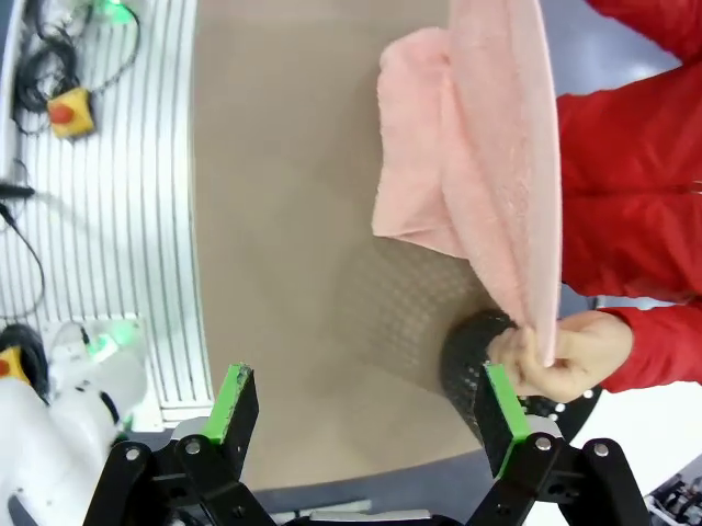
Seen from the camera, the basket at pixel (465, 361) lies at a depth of 56.7 centimeters.
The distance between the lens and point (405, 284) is 63.9 centimeters.
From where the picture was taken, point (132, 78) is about 61.9 centimeters away.
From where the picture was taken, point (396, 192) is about 55.6 centimeters away.
